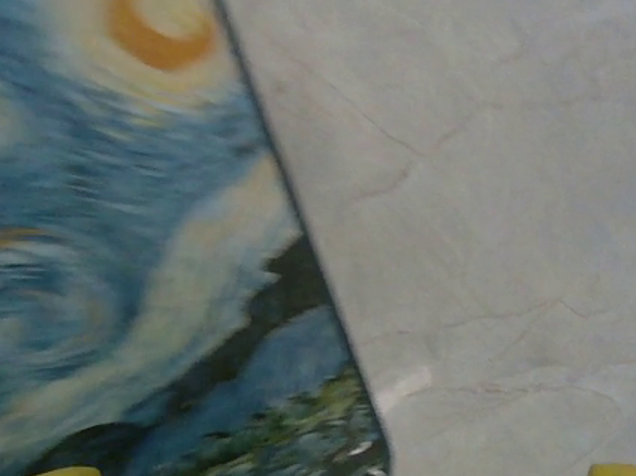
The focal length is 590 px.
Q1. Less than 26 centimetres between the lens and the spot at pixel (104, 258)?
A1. yes

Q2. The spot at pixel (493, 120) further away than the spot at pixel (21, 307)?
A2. yes

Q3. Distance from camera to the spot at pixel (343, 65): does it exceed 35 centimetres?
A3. no

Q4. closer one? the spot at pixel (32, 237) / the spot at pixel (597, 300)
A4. the spot at pixel (32, 237)

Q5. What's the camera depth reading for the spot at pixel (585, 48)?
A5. 24.8 centimetres

